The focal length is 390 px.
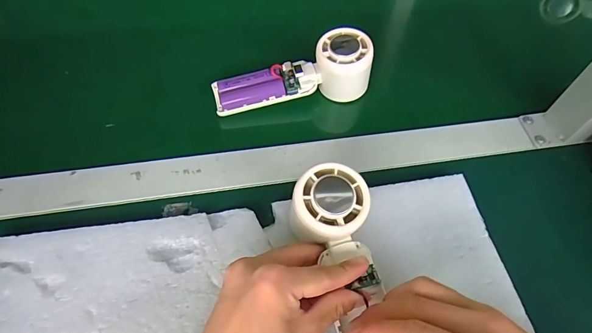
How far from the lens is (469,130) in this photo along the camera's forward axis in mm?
395

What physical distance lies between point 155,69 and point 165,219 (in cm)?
40.8

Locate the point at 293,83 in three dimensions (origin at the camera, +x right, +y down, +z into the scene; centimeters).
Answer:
(-0.3, -8.4, 39.3)

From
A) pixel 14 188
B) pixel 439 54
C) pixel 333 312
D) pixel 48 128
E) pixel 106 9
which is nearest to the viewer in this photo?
pixel 333 312

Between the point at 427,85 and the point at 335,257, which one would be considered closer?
the point at 335,257

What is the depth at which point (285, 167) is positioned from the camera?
14.47 inches

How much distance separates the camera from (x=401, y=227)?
1.079 ft

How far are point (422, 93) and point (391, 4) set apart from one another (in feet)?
0.599

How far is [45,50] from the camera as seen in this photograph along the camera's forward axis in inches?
21.08

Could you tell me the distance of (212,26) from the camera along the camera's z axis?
69.0cm

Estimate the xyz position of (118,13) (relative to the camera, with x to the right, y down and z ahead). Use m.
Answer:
(-0.286, -0.247, 0.623)

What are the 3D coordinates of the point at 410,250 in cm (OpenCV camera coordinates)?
(9.5, 7.0, 31.9)

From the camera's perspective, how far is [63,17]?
562 millimetres

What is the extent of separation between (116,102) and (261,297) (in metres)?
0.495

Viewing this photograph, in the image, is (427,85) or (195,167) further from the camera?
(427,85)

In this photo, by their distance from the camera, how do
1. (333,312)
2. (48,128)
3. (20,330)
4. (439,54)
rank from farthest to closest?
(439,54) → (48,128) → (20,330) → (333,312)

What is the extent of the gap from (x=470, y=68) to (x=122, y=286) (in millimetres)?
664

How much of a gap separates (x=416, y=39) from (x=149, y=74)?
49.8cm

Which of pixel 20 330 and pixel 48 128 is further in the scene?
pixel 48 128

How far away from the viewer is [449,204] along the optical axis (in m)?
0.340

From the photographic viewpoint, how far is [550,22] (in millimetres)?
585

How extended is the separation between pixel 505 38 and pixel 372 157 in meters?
0.434

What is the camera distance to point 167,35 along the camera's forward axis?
2.170 feet
